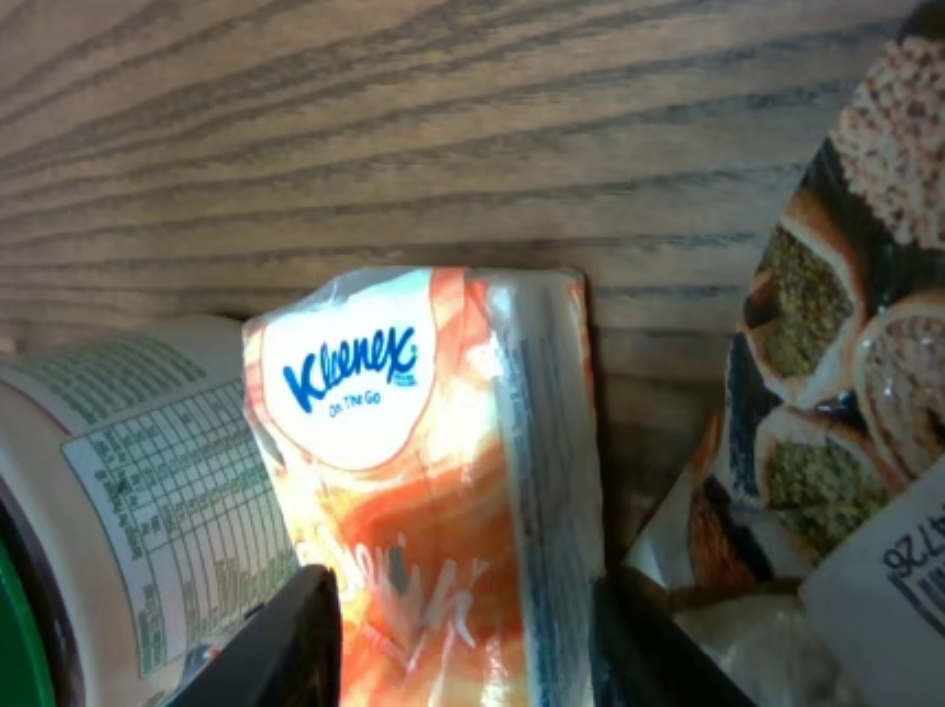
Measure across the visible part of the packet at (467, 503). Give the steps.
True size ≈ 5.0 cm
Edge pixels: (281, 511), (600, 499)
Size in pixels = √((600 − 281)² + (511 − 499)²) = 319 px
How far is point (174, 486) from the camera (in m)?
0.112
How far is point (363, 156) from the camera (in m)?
0.127
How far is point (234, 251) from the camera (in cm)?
15.1
